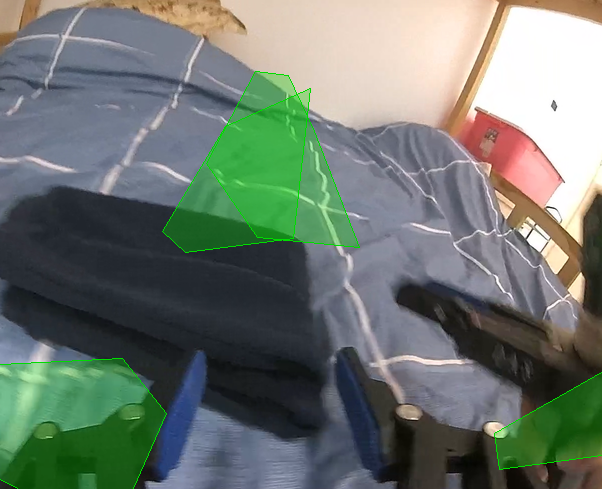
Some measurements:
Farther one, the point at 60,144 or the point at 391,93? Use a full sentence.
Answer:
Checking the point at 60,144 against the point at 391,93, the farther from the camera turns out to be the point at 391,93.
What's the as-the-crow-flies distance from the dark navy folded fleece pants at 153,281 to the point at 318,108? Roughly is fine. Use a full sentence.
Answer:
In the real scene, the dark navy folded fleece pants at 153,281 and the point at 318,108 are separated by 110 cm, point to point.
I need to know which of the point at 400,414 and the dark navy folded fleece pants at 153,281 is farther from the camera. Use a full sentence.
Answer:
Out of the point at 400,414 and the dark navy folded fleece pants at 153,281, the one further from the camera is the dark navy folded fleece pants at 153,281.
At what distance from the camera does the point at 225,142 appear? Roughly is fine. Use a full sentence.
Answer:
The point at 225,142 lies at roughly 48 cm from the camera.
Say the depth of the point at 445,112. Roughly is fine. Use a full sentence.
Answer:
The distance between the lens and the point at 445,112 is 122 cm.
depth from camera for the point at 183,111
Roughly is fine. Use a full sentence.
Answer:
In this image, the depth of the point at 183,111 is roughly 54 cm.
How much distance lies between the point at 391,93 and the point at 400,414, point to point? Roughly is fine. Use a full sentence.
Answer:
The vector from the point at 391,93 to the point at 400,414 has a length of 131 cm.
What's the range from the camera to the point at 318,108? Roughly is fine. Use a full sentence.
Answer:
As far as I can tell, the point at 318,108 is 112 cm from the camera.
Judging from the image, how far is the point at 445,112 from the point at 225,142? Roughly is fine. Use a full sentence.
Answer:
The distance from the point at 445,112 to the point at 225,142 is 118 cm.
